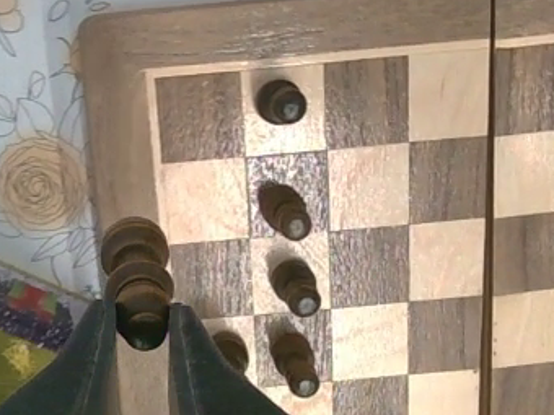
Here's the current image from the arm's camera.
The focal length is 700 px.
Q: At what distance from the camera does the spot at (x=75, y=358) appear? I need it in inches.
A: 4.0 inches
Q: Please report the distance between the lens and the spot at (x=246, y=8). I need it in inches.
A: 9.6 inches
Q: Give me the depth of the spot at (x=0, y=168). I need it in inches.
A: 10.4 inches
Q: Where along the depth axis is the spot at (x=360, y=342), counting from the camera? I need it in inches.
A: 11.0 inches
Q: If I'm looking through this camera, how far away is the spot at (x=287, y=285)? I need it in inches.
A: 10.0 inches
